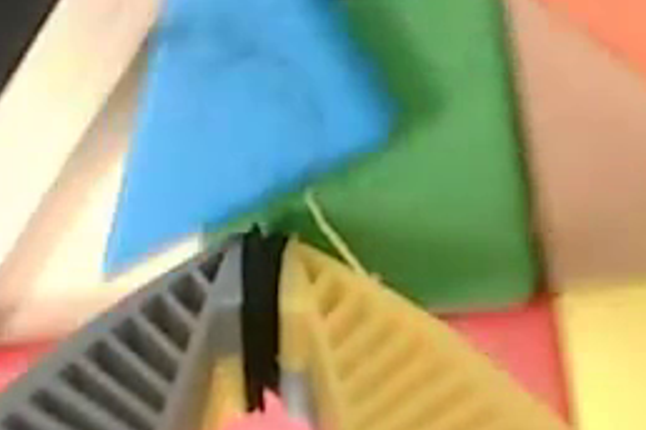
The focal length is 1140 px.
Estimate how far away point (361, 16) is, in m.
0.121
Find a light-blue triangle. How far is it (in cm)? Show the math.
Position in the image: (261, 63)
Edges: (152, 50), (389, 102)
Apparent size = sqrt((389 - 152)^2 + (102 - 50)^2) = 243 px
True size ≈ 2.6 cm
Distance = focal length * true size / apparent size = 1140 * 2.6 / 243 = 12.2 cm
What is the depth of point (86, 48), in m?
0.128
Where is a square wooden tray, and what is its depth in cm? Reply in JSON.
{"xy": [6, 251], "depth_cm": 13.3}
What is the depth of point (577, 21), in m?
0.120
